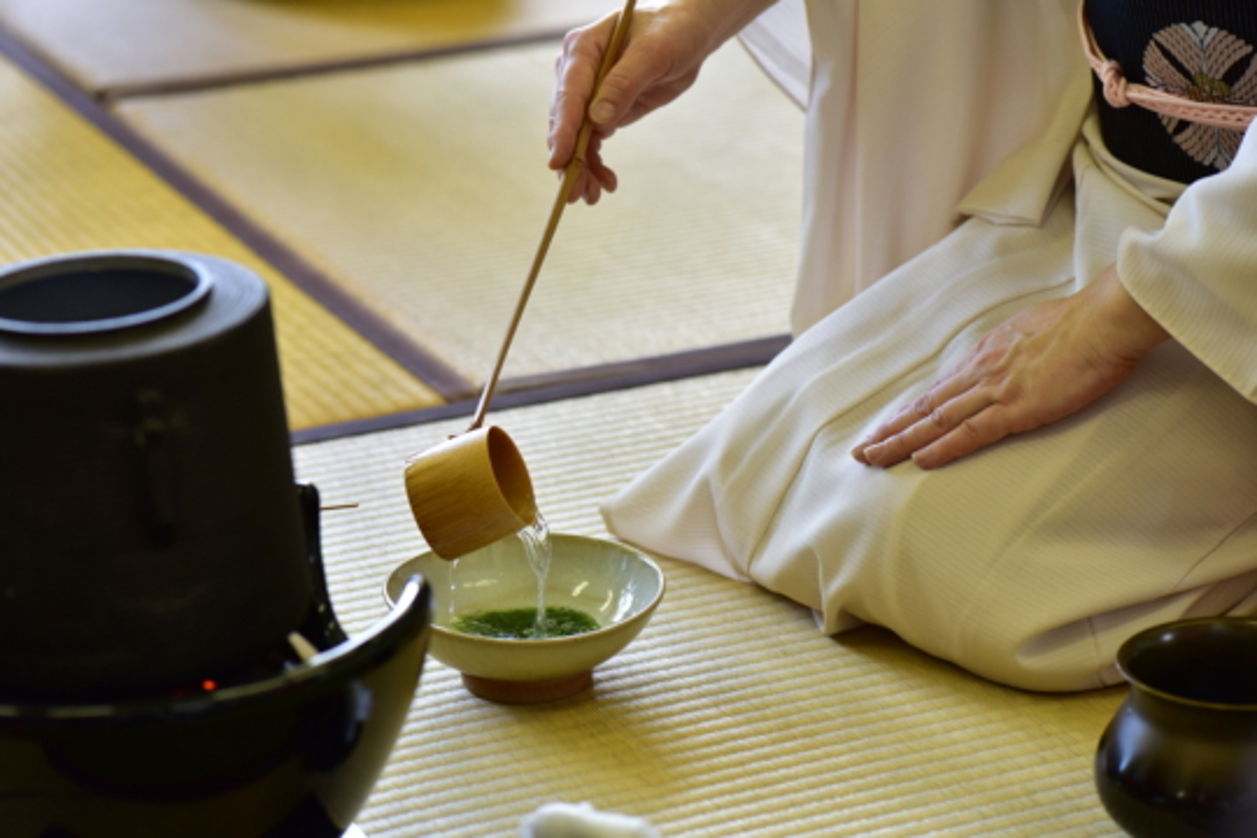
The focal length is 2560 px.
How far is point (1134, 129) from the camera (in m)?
1.38
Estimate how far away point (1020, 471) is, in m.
1.31
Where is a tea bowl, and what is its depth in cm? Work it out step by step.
Pixel: (513, 587)
Opposite edges: (389, 601), (662, 597)
Size in the image = sqrt((662 - 389)^2 + (601 - 597)^2) = 273 px
Physical size ≈ 14.5 cm
Depth = focal length * physical size / size in the image = 2560 * 14.5 / 273 = 136.0 cm
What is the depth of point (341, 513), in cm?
152.6
